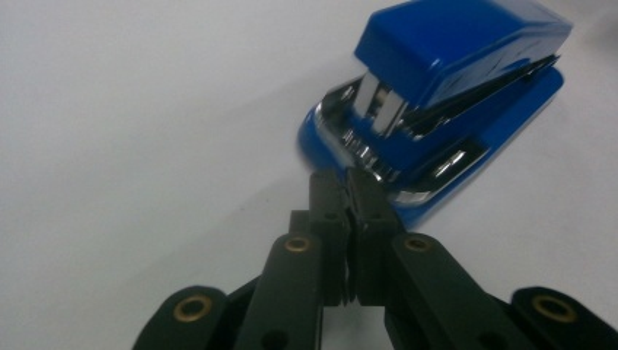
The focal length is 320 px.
In terms of distance from the camera, does the blue stapler seen at x=443, y=94 exceed pixel x=461, y=247? No
